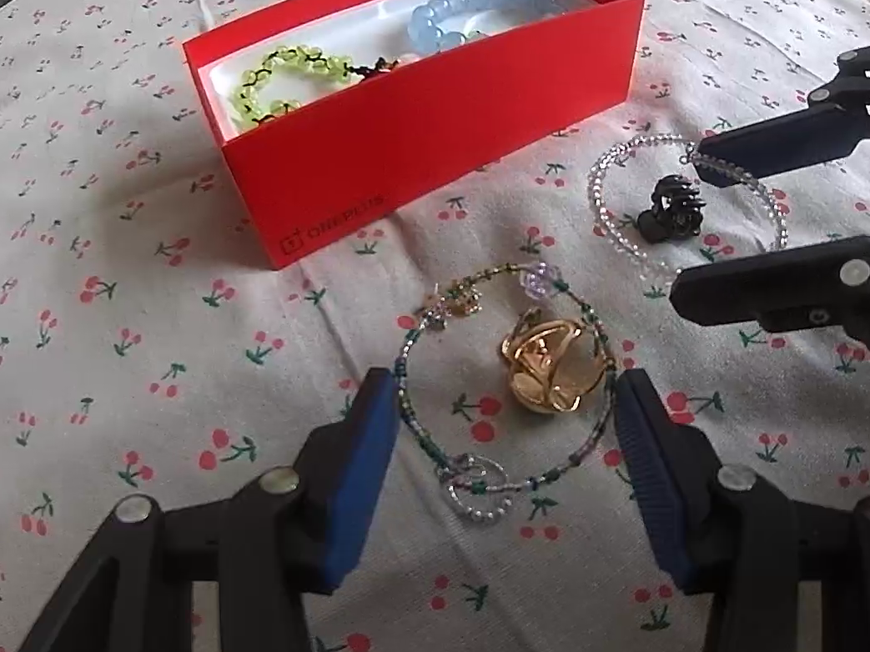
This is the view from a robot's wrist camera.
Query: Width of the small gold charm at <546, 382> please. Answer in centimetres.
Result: 3.0
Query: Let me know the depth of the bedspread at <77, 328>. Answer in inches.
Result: 5.5
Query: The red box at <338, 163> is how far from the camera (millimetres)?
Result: 157
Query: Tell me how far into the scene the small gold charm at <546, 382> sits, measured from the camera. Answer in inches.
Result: 5.6
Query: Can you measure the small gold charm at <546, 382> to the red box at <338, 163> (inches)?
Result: 3.7
